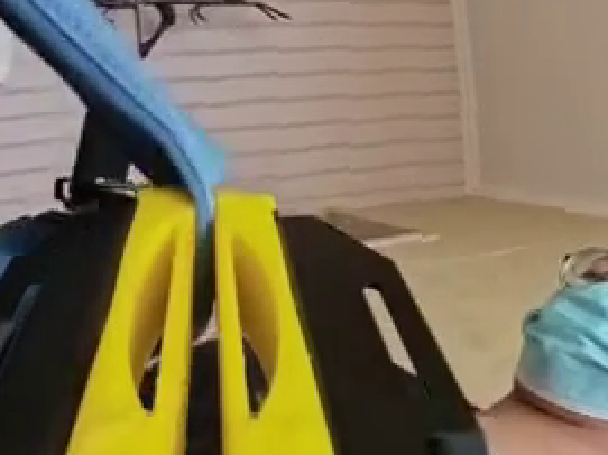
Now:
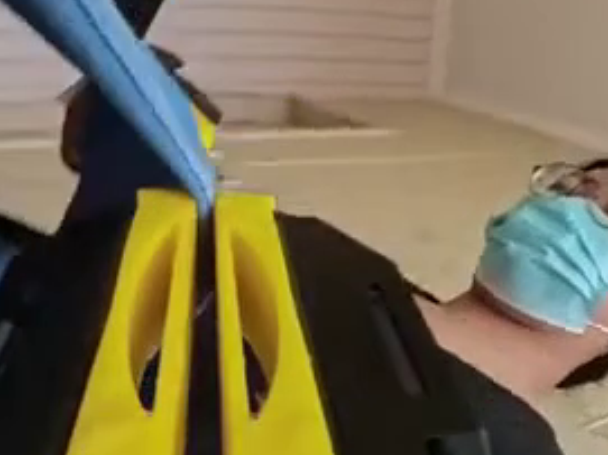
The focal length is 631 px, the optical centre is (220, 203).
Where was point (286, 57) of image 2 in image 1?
[319, 171]
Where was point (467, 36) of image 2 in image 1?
[496, 127]
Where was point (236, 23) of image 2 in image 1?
[267, 143]
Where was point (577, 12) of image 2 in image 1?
[601, 86]
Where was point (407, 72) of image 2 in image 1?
[441, 171]
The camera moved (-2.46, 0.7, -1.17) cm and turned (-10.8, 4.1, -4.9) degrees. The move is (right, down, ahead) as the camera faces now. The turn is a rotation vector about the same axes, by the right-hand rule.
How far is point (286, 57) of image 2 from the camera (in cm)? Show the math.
Same point in image 1: (319, 171)
Lens distortion: small
Corrected for the turn = (319, 171) rotated by (10.8, -4.1, 4.9) degrees = (283, 57)
Shift in x = 283 - 286 = -3 px, too small to triangulate
Depth ~ 344.6 cm
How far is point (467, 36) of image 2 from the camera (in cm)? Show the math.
Same point in image 1: (496, 127)
Lens distortion: too large to triangulate
Depth ~ 363.4 cm
